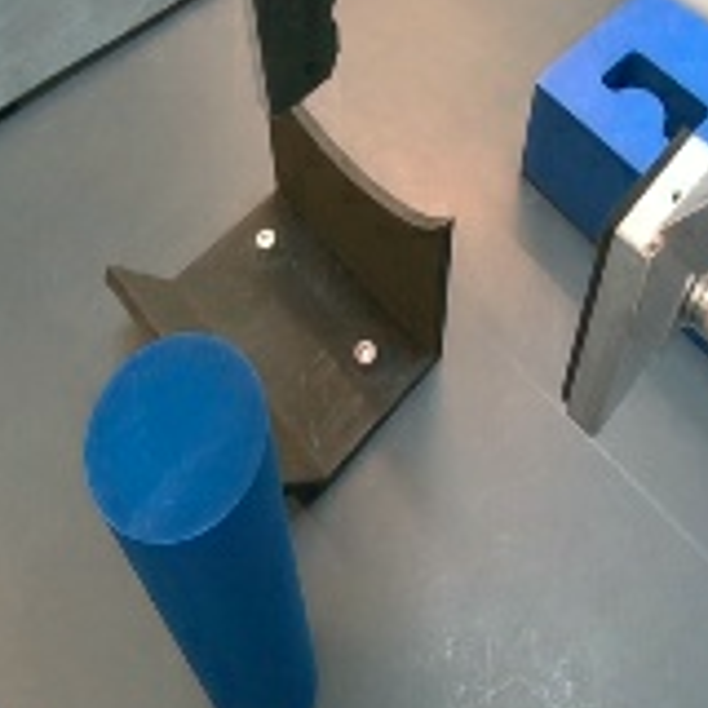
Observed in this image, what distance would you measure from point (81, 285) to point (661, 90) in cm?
32.2

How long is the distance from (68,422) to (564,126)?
271mm

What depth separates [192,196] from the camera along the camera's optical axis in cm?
39.8

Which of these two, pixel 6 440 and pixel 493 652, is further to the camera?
pixel 6 440

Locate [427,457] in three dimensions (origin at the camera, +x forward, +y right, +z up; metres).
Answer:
(0.321, 0.034, -0.036)

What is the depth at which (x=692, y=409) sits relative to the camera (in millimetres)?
325

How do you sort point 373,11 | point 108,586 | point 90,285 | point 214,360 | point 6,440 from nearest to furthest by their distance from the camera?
point 214,360 < point 108,586 < point 6,440 < point 90,285 < point 373,11

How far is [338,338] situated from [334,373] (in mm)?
16

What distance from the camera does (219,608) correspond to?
171mm

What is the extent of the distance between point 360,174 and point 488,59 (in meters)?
0.170

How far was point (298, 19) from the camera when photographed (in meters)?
0.147

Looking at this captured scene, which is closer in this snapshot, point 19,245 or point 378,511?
point 378,511

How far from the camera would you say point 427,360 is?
13.23 inches

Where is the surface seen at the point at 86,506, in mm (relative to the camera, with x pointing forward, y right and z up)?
(318, -120, -51)

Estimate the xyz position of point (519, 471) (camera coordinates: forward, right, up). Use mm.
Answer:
(316, 77, -41)

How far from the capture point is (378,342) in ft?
1.121

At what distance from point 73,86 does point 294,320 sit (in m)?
0.208

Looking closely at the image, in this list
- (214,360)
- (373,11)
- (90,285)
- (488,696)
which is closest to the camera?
(214,360)

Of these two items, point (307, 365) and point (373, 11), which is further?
point (373, 11)

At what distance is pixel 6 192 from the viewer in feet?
1.327

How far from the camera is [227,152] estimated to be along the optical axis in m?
0.413

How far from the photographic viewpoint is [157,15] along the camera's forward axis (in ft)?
1.530

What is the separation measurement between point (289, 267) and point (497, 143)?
0.465 feet
